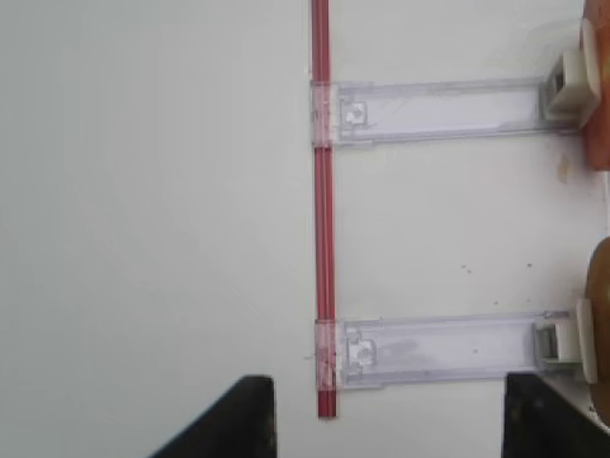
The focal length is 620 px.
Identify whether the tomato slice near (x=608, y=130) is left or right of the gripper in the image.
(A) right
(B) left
(A)
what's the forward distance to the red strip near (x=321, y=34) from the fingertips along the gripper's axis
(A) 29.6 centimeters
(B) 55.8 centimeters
(A)
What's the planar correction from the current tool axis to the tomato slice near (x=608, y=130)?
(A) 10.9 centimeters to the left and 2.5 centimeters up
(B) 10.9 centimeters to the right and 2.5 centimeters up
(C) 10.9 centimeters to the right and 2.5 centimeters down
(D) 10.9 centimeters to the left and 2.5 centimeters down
(B)
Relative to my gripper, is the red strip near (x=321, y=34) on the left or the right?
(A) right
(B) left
(B)
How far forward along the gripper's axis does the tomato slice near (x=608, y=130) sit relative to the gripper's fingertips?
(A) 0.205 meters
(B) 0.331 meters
(A)
